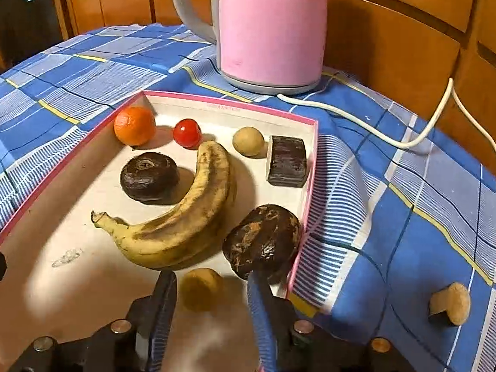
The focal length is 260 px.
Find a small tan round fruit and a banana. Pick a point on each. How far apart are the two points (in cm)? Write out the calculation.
Small tan round fruit: at (202, 288), depth: about 14.0 cm
Banana: at (187, 215), depth: about 15.6 cm
Offset in the image plane: about 4.1 cm
Depth offset = 15.6 - 14.0 = 1.6 cm
Straight-line distance = sqrt(offset in the image plane^2 + depth offset^2) = sqrt(4.1^2 + 1.6^2) = 4.4 cm
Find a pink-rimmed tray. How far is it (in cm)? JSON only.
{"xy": [308, 181], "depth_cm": 17.6}
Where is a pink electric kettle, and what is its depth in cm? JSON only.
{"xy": [256, 1], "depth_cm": 22.0}
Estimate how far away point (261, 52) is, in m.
0.265
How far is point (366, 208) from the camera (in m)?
0.172
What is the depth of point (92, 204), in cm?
19.8
